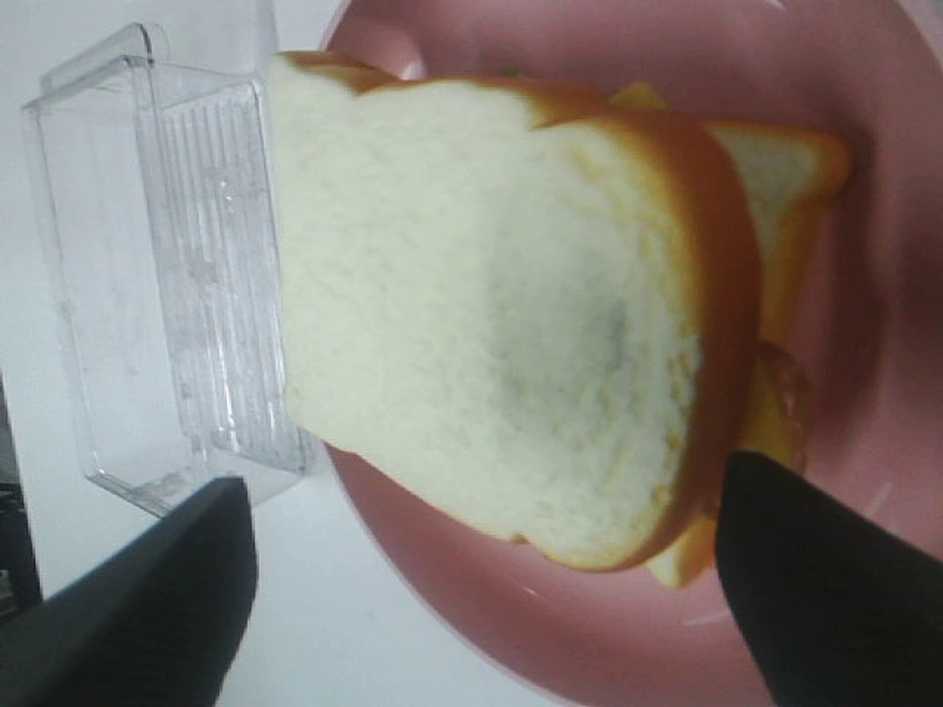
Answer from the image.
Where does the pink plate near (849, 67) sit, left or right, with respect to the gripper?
right
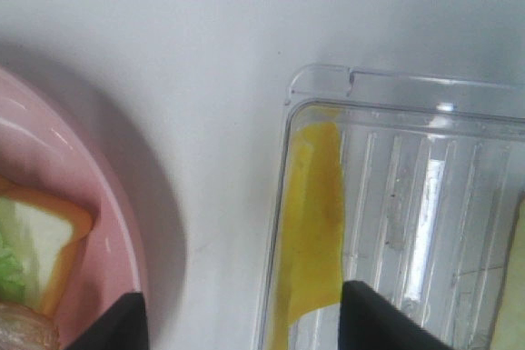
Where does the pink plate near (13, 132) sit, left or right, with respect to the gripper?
left
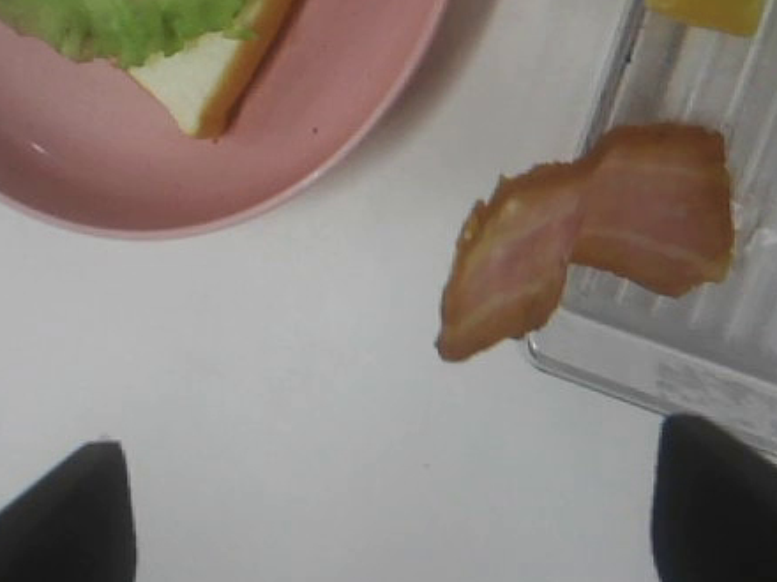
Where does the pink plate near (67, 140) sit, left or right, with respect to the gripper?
left
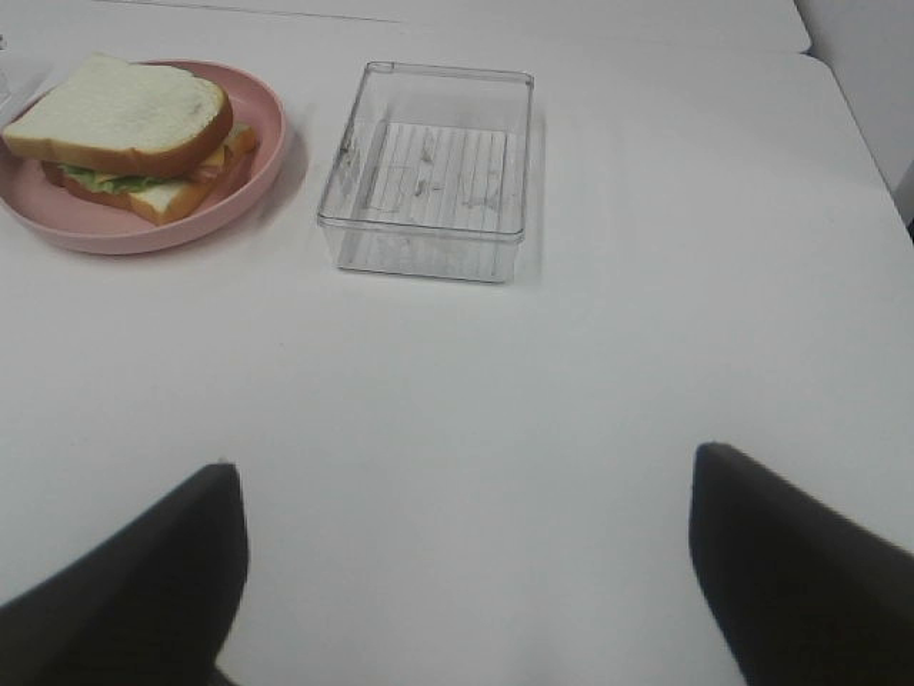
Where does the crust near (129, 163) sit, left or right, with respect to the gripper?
left
